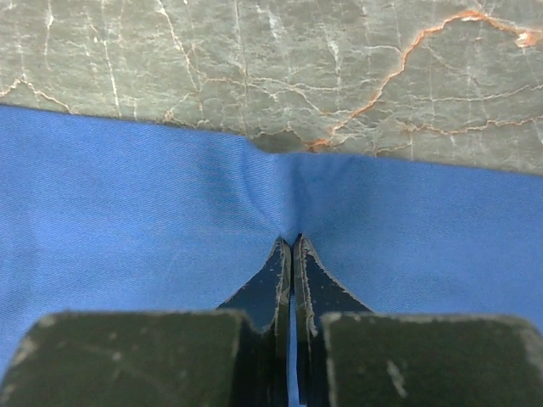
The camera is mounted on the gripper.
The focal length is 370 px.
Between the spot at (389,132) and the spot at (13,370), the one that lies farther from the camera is the spot at (389,132).
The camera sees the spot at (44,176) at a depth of 155 millimetres.
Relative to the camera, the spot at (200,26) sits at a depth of 147 millimetres.
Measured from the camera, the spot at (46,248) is 158 millimetres away.
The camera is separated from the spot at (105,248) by 157 millimetres.
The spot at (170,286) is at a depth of 159 millimetres.
